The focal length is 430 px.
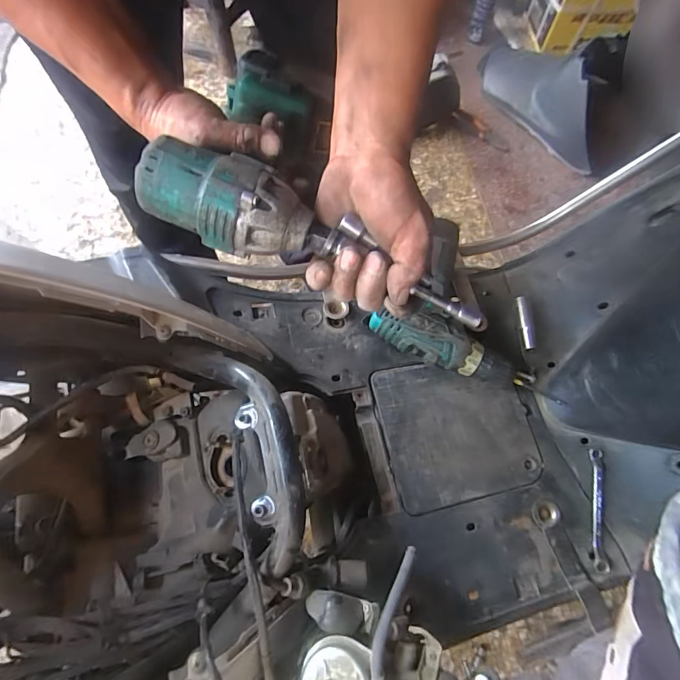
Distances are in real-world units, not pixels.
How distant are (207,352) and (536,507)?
0.424 meters

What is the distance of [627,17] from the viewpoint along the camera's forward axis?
3.557 feet

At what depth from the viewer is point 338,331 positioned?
0.559 meters

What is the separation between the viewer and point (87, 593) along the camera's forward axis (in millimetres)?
406

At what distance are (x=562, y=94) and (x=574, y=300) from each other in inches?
28.29

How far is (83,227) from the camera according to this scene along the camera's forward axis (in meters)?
1.010

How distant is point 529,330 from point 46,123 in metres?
1.234

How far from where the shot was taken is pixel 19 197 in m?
1.032

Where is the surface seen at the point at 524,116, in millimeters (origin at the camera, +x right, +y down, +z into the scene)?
(470, -572, 1106)

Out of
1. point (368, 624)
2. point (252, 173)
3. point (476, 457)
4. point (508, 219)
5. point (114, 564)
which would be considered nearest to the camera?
point (252, 173)

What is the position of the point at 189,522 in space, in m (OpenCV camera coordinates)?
(-0.152, 0.184, 0.437)

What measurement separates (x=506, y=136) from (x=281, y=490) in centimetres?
110.1

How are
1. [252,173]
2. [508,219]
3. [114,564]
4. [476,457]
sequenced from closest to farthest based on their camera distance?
[252,173], [114,564], [476,457], [508,219]

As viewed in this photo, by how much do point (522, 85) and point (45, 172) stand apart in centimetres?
120.6

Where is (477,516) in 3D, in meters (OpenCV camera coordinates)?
(0.159, 0.204, 0.500)

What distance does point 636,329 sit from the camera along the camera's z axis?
1.515ft

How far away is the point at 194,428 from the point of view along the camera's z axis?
0.464 metres

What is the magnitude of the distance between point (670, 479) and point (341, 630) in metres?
0.425

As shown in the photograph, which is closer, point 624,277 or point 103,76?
point 103,76

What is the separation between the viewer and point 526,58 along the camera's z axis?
111.4 cm

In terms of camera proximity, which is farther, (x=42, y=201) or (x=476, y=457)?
(x=42, y=201)

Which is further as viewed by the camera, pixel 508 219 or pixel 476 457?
pixel 508 219

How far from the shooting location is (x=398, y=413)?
20.82 inches
